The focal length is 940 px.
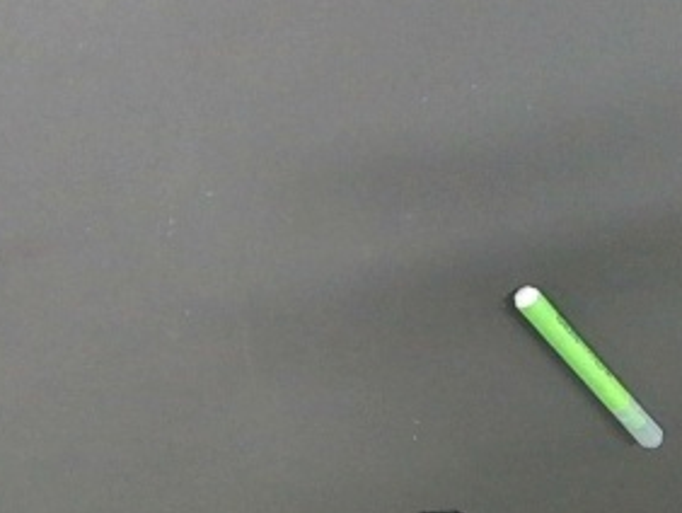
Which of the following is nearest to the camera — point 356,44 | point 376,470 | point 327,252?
point 356,44

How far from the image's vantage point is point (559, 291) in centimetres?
58.1

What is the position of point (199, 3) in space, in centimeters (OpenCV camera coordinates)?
(-7.8, -13.9, 50.6)

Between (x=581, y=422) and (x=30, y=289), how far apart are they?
34.9 centimetres

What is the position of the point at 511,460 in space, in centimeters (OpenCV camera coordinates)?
(10.5, 12.8, 61.4)

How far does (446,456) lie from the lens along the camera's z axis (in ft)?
2.00

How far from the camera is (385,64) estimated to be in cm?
52.8

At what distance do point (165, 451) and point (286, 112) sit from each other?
0.747ft

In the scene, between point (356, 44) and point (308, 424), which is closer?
point (356, 44)

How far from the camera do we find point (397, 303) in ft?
1.88

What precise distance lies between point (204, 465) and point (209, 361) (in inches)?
2.85

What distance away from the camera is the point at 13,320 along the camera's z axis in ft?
1.81

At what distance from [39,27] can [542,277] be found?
1.068 ft

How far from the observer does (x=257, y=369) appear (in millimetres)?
578

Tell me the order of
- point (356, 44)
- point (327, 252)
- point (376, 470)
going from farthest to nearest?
point (376, 470)
point (327, 252)
point (356, 44)

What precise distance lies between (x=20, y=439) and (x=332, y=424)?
19.7 centimetres

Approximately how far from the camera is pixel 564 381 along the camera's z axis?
1.969 feet

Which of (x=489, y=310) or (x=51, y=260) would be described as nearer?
(x=51, y=260)

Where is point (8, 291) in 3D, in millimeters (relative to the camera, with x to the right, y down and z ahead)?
(-201, 22, 546)

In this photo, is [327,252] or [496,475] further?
[496,475]

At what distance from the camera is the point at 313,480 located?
1.987 ft

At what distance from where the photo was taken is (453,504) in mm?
620

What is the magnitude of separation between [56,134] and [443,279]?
0.24 meters
